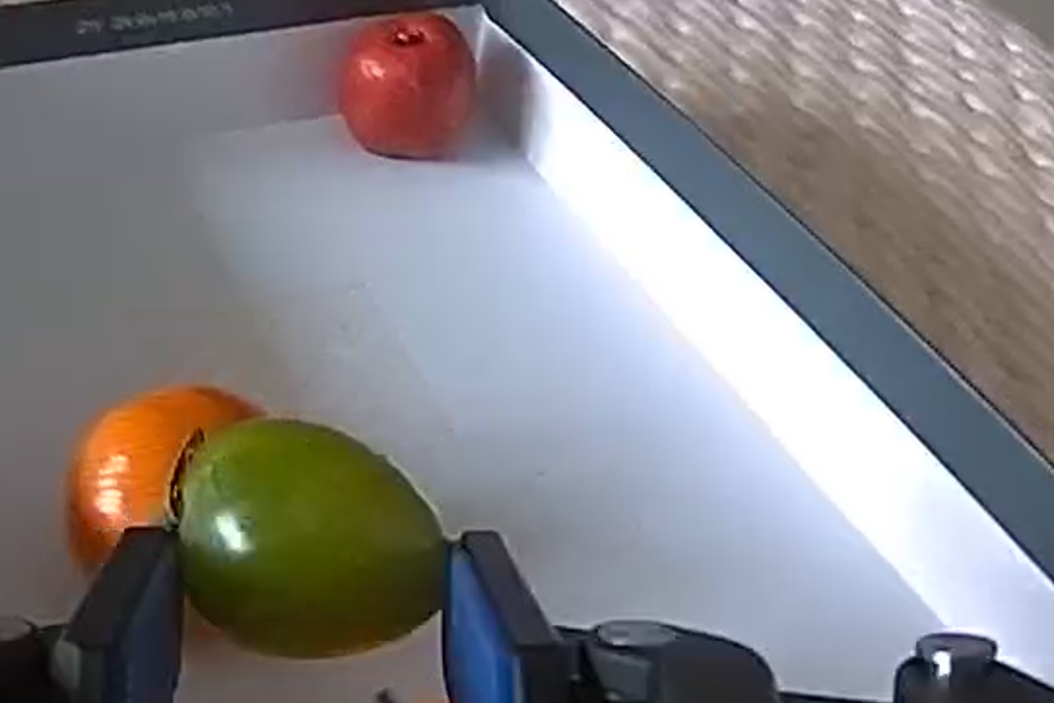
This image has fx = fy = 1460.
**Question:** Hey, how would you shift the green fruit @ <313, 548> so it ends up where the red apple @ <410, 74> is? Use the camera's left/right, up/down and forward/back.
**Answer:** right 0.022 metres, up 0.068 metres and forward 0.190 metres

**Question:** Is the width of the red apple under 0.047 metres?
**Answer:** yes

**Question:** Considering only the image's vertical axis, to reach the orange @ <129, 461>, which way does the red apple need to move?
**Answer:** down

